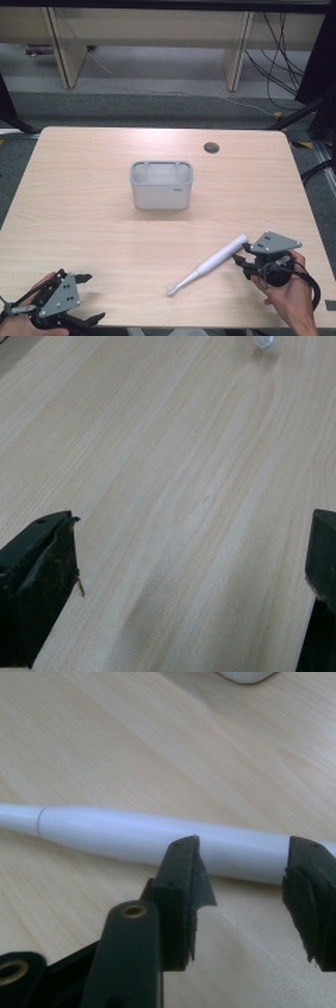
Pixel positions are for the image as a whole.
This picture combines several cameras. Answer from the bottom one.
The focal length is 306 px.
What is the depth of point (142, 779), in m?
0.189
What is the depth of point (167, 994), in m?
0.132
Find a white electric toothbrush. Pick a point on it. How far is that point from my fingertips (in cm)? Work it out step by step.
Where the fingertips would meet: at (239, 857), depth ≈ 11.2 cm
White electric toothbrush: at (129, 835), depth ≈ 14.5 cm
Forward = object depth - fingertip depth = 14.5 - 11.2 = 3.3 cm
Right of the fingertips ≈ -4.9 cm
Down from the fingertips ≈ -0.9 cm
Straight-line distance = √(forward² + right² + down²) = √(3.3² + (-4.9)² + (-0.9)²) = 6.0 cm
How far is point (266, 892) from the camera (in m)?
0.161
